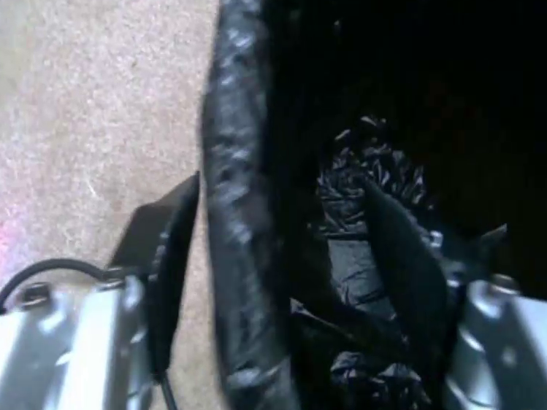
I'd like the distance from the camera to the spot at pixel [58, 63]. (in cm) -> 35.7 centimeters
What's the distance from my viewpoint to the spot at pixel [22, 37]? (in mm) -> 358 millimeters
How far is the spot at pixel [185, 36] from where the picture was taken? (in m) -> 0.374 meters
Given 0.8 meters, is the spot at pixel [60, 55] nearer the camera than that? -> Yes
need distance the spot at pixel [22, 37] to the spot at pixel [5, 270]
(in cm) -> 18.3 centimeters
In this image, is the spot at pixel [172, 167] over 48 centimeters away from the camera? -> No
